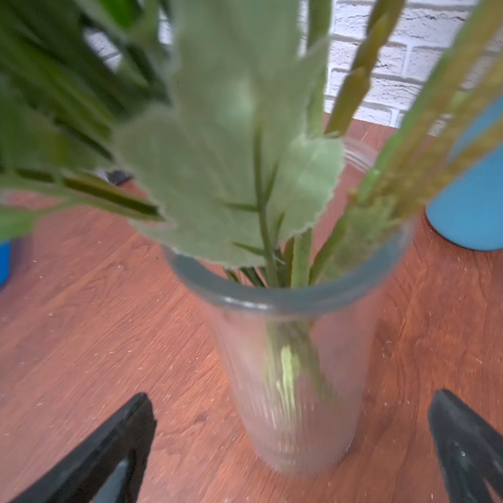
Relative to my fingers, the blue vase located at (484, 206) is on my right.
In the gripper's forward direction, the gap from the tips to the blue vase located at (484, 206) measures 0.197 m.
